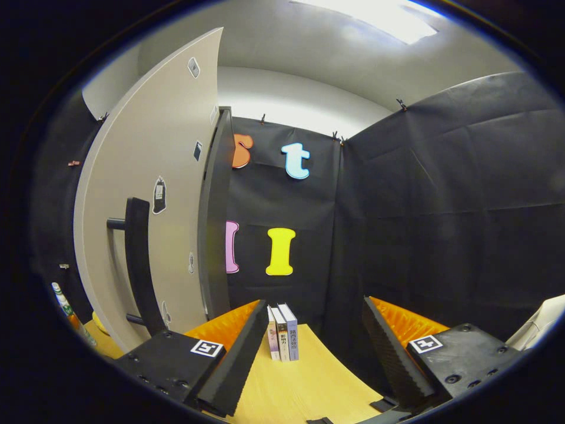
[request] Say the depth of the point at (290, 253).
[reply] Its depth is about 1.025 metres.
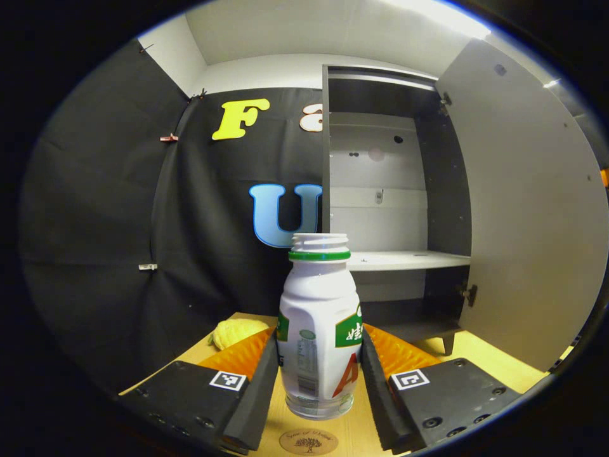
[request] Say the depth of the cabinet at pixel (395, 190).
[reply] Its depth is about 0.605 metres.
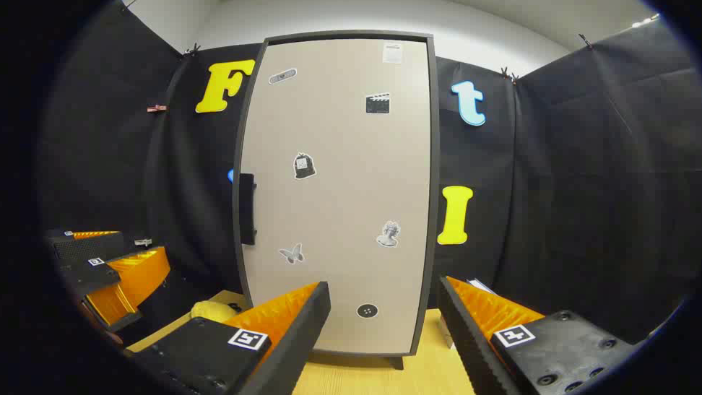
[request] Say the depth of the handle at pixel (248, 209).
[reply] Its depth is about 0.442 metres.
